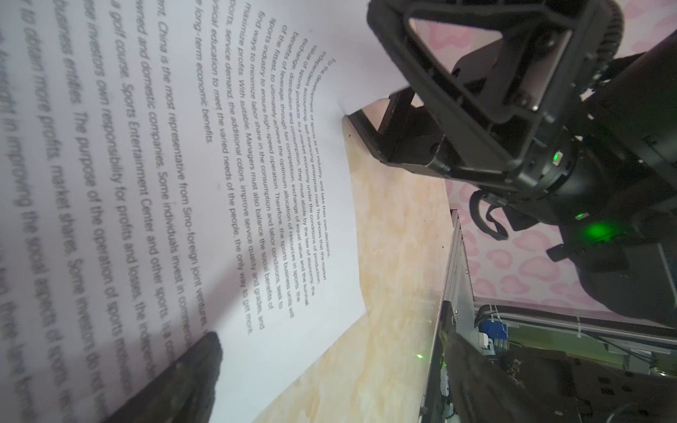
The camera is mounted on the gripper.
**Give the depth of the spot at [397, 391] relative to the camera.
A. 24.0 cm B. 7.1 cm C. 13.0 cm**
A.

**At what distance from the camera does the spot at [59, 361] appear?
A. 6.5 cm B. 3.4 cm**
A.

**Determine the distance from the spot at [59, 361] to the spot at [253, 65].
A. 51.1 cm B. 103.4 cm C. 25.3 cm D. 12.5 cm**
D.

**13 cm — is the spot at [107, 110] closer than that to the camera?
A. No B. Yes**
B.

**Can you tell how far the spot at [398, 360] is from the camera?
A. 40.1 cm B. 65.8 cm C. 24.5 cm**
C.

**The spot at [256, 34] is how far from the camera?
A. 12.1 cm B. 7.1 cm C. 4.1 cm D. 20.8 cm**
A.

